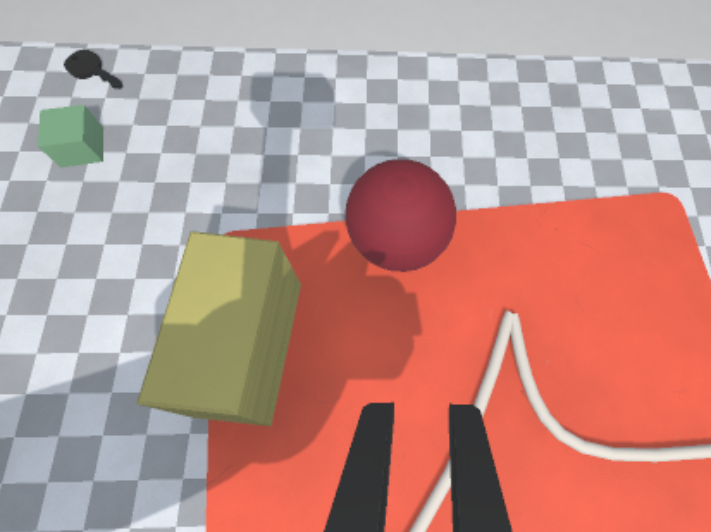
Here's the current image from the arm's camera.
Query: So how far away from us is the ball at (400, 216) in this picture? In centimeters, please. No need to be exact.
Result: approx. 22 cm
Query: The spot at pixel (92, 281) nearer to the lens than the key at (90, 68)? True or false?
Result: true
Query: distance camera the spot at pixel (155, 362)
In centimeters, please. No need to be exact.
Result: approx. 20 cm
